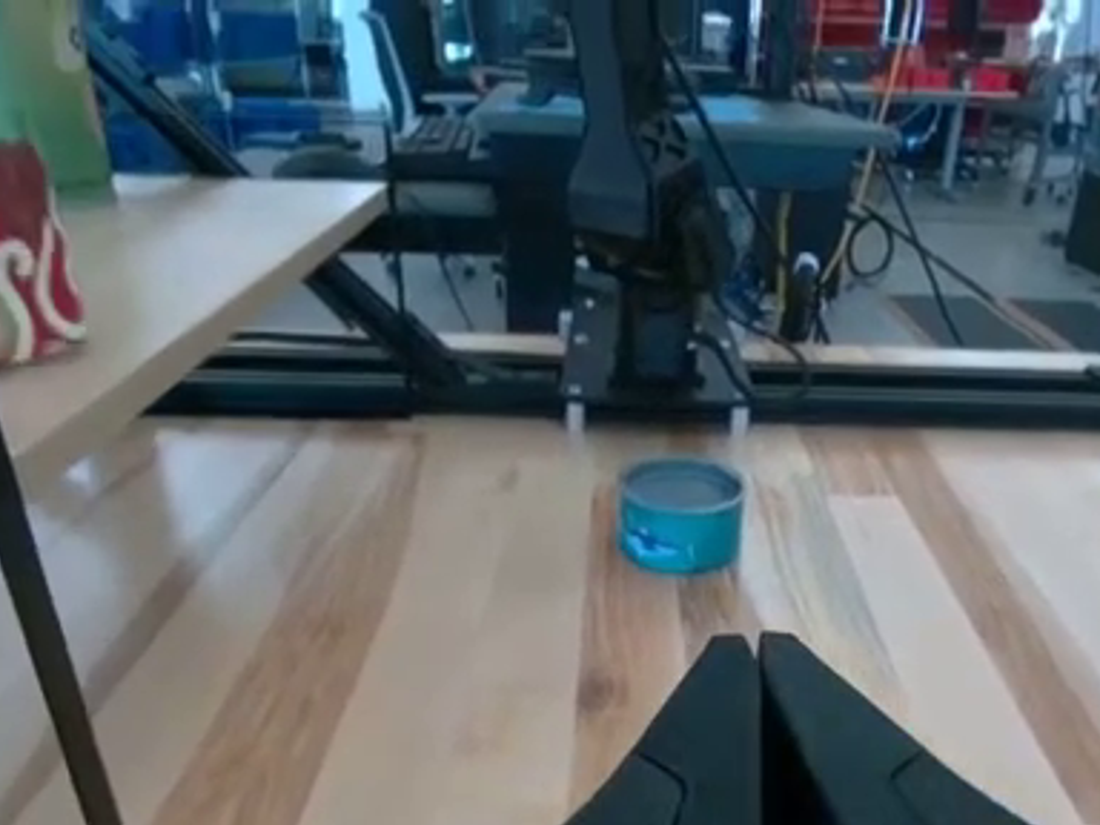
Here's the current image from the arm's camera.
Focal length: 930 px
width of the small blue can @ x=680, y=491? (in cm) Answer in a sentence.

The true width of the small blue can @ x=680, y=491 is 6cm.

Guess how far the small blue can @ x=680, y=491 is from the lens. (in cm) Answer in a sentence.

Seen from the camera, the small blue can @ x=680, y=491 lies at a depth of 47cm.

